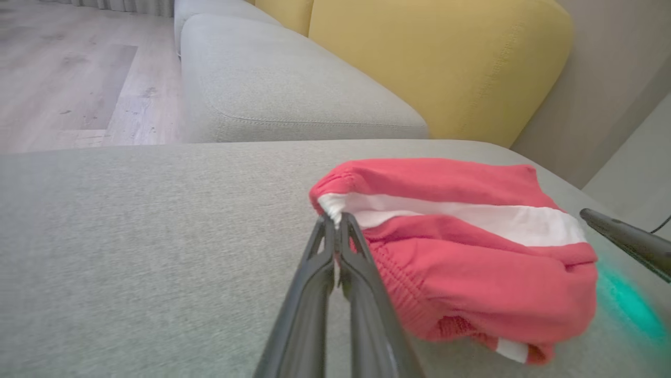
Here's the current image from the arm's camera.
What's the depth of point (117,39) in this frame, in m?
Its depth is about 1.64 m.
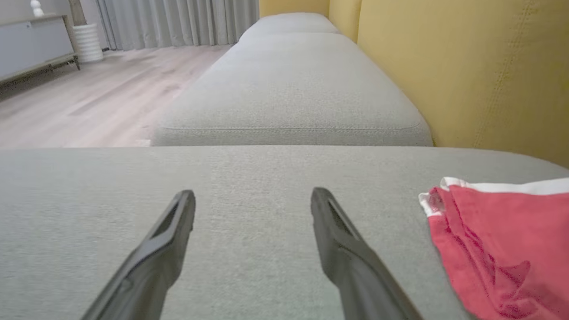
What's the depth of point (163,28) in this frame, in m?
Its depth is about 3.37 m.
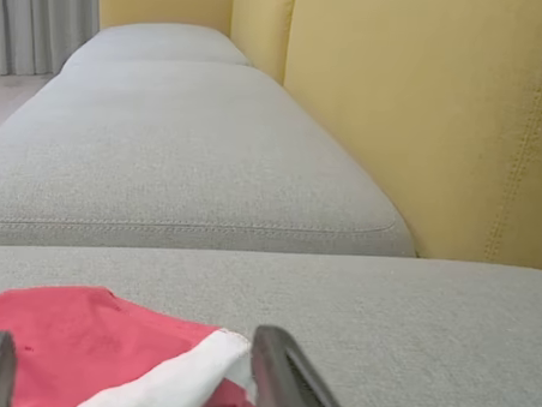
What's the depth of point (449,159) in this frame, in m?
Its depth is about 0.69 m.
